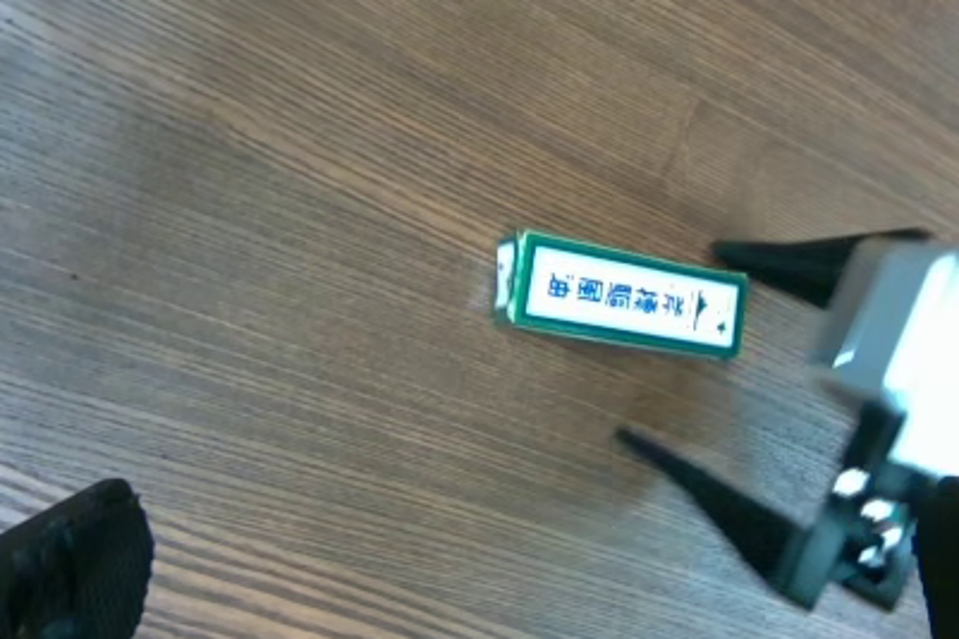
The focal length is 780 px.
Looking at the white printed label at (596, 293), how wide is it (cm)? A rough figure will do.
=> approx. 2 cm
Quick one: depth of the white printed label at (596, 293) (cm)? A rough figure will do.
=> approx. 27 cm
